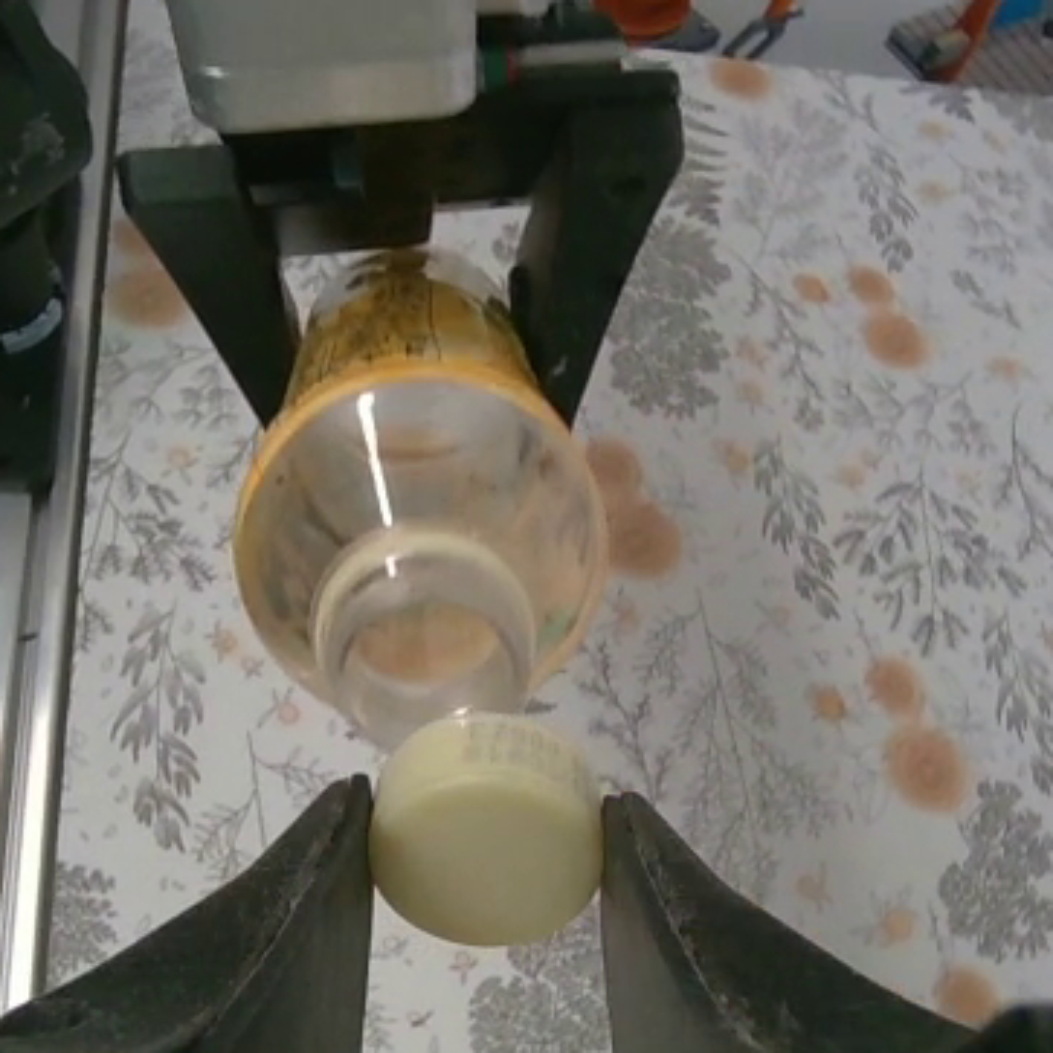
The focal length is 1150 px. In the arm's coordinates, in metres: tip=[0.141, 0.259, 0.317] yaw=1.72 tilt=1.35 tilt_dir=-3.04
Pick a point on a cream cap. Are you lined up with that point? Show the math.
Cream cap: at (482, 825)
Going straight down, the gripper lands at: (488, 815)
Gap right in the picture ~ -0.003 m
Gap up in the picture ~ -0.006 m
Picture right, in the arm's axes = (cos(yaw), sin(yaw)) = (cos(1.72), sin(1.72)) = (-0.149, 0.989)
Picture up, in the arm's axes = (-sin(yaw), cos(yaw)) = (-0.989, -0.149)
Move = gap right * picture right + gap up * picture up = -0.003 * (-0.149, 0.989) + (-0.006) * (-0.989, -0.149) = (0.006, -0.002) m
Goal = tip + move = (0.141, 0.259) + (0.006, -0.002) = (0.147, 0.257) m
Distance to move = sqrt(0.006**2 + (-0.002)**2) = 0.006 m
Lined up (within 0.02 m)? 0.006 < 0.02, so yes
